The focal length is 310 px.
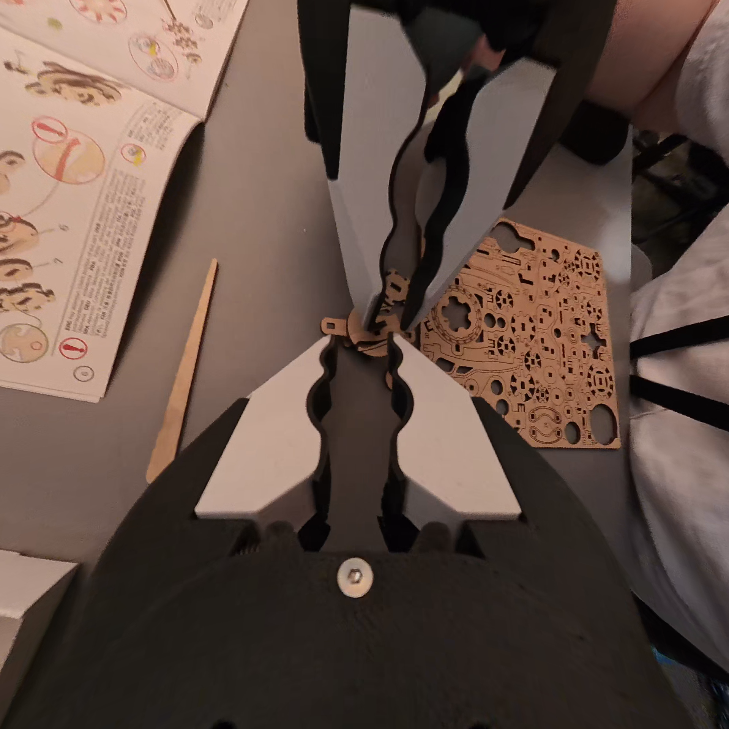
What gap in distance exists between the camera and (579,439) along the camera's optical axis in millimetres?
221

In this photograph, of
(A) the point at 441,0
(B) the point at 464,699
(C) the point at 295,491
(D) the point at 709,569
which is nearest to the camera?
(B) the point at 464,699

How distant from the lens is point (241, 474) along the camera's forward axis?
0.235ft

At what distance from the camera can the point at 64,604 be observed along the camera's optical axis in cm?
11.3

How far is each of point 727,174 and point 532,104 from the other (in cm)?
229.4

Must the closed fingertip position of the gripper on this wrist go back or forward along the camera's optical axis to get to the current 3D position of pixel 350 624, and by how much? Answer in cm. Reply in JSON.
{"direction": "back", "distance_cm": 10.8}

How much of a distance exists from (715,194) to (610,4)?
6.988ft

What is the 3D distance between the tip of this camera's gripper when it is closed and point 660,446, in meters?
0.233

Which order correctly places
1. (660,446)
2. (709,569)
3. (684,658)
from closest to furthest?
(709,569) < (660,446) < (684,658)

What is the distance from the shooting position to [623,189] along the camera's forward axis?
0.296 m

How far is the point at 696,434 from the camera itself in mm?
204

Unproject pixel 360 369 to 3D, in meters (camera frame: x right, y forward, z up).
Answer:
(-0.002, 0.170, -0.003)

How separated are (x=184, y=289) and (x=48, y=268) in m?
0.046

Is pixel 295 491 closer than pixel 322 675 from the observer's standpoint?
No

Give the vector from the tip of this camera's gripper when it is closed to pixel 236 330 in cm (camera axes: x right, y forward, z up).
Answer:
(-6.2, -0.3, 0.2)

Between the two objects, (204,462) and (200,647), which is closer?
(200,647)

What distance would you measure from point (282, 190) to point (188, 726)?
0.637 ft

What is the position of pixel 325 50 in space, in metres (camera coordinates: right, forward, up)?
(-0.011, 0.086, 0.088)

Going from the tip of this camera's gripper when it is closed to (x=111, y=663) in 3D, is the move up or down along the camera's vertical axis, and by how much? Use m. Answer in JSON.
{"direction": "down", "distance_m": 0.055}

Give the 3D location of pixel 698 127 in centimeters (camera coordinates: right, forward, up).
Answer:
(26.0, 23.9, 18.5)

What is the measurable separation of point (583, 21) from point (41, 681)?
280 millimetres

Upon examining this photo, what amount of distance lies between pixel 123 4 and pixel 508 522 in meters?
0.272

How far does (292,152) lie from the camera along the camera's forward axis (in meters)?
0.175

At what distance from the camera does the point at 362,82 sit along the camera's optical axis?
0.298ft

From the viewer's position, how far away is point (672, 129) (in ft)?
0.855

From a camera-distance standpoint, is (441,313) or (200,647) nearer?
(200,647)

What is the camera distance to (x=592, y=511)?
0.217 m
